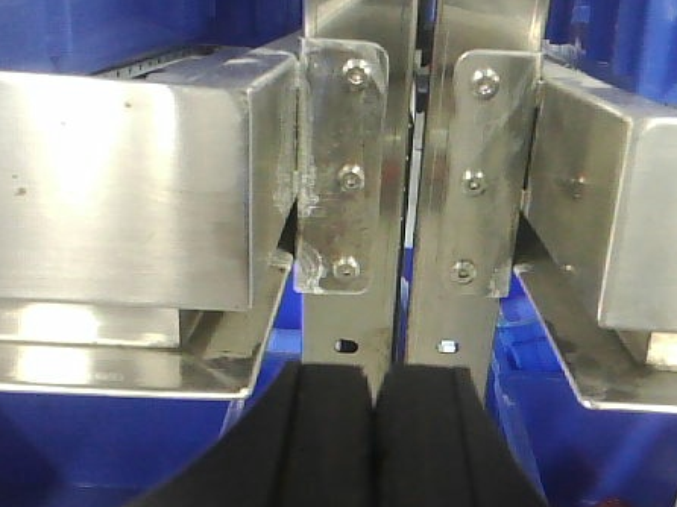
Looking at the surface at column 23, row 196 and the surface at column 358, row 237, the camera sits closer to the surface at column 23, row 196.
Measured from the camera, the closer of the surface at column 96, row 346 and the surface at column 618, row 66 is the surface at column 96, row 346.
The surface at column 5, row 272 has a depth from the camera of 22.0 cm.
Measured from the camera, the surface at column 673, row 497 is 96.2 cm away.
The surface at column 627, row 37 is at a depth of 49.0 cm.
